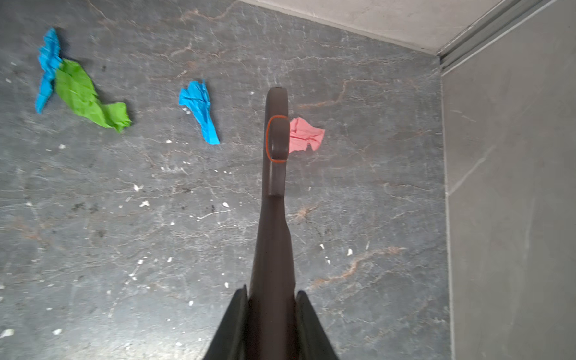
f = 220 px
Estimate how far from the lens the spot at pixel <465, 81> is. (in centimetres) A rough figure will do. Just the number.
47
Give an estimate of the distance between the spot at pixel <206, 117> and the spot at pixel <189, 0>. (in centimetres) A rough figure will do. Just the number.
21
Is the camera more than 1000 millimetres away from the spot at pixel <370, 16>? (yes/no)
No.
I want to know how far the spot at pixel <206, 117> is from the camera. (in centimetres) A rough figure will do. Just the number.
32
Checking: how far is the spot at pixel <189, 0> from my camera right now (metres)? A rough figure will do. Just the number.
0.35
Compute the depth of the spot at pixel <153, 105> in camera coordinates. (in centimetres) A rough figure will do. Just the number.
31
